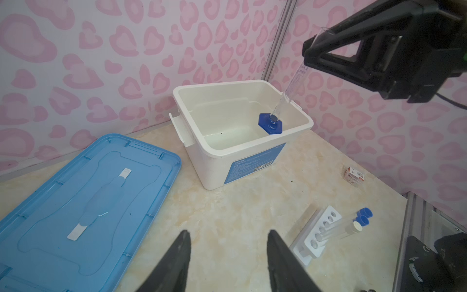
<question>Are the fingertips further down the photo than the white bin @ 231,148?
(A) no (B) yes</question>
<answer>B</answer>
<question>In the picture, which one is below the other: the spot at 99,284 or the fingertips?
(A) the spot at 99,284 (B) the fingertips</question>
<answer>A</answer>
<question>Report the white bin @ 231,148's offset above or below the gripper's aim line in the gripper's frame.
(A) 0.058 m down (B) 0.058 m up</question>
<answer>A</answer>
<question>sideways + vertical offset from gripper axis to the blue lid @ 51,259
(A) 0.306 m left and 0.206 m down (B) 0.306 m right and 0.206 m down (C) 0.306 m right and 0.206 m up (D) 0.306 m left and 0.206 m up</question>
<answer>A</answer>
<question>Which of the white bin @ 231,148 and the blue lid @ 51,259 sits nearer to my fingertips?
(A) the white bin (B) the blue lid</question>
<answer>A</answer>
